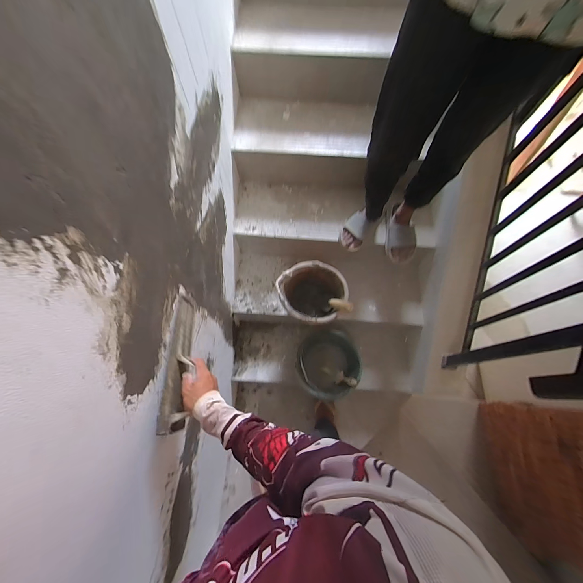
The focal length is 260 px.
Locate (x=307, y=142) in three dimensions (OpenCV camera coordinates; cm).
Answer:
(6.0, -57.6, 101.7)

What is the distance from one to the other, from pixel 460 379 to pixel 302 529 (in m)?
1.095

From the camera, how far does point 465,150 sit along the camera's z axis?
2.361 feet

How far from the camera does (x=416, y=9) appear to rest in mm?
477

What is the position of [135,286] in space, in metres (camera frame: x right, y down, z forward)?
(-0.274, -0.009, 0.463)

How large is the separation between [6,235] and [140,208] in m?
0.229

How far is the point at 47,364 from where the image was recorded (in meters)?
0.306

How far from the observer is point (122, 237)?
42.2cm

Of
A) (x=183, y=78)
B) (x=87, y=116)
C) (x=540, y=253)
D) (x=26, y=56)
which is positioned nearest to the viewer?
(x=26, y=56)

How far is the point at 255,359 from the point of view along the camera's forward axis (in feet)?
4.113

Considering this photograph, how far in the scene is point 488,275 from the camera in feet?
3.122

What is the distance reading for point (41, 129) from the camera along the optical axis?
0.930 feet

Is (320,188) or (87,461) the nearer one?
(87,461)

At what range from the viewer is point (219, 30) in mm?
796

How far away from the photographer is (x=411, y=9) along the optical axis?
480 millimetres

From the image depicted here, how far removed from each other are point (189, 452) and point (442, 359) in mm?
955

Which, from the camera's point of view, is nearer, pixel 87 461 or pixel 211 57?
pixel 87 461

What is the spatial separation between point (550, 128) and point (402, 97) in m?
0.474

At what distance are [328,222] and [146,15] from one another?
0.789 meters

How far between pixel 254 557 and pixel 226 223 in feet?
3.065

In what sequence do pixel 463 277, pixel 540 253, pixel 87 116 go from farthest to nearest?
pixel 463 277 → pixel 540 253 → pixel 87 116

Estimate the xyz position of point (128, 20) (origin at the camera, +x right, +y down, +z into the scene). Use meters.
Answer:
(-0.249, -0.412, 0.402)

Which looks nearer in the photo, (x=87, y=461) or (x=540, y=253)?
(x=87, y=461)
